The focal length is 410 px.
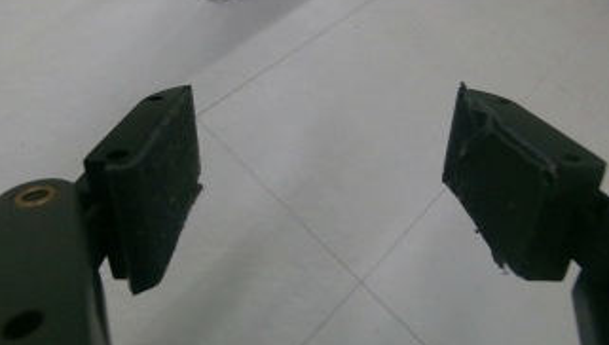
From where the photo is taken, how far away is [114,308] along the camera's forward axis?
0.433 ft

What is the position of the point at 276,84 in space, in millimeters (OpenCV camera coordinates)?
(-13, -39, 182)

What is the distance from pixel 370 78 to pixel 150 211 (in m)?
0.135

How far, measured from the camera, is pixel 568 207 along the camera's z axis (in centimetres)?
7.8

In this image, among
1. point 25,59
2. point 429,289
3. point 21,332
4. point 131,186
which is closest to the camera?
point 21,332

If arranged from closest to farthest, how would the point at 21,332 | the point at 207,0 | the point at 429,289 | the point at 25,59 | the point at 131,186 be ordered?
1. the point at 21,332
2. the point at 131,186
3. the point at 429,289
4. the point at 25,59
5. the point at 207,0

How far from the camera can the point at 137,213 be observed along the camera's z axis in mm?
78

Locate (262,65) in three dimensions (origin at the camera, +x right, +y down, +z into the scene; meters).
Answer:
(-0.019, -0.049, 0.186)

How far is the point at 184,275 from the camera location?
0.139 meters

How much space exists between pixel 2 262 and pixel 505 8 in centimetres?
25.1

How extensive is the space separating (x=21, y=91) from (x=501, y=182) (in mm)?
179

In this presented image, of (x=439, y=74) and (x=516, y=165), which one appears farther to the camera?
(x=439, y=74)

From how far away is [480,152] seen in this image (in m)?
0.096

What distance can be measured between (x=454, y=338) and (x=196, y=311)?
0.087 meters

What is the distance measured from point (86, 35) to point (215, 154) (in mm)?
87

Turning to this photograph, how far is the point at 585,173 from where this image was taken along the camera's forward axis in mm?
75

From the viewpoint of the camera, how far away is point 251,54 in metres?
0.189

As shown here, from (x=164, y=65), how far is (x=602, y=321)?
172 millimetres

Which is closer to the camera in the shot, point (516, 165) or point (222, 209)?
point (516, 165)

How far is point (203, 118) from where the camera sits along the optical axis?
16.9 cm

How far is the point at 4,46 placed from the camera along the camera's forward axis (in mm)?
174

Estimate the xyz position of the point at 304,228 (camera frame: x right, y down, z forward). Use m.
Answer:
(0.000, 0.020, 0.153)

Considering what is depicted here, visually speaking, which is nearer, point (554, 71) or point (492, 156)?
point (492, 156)
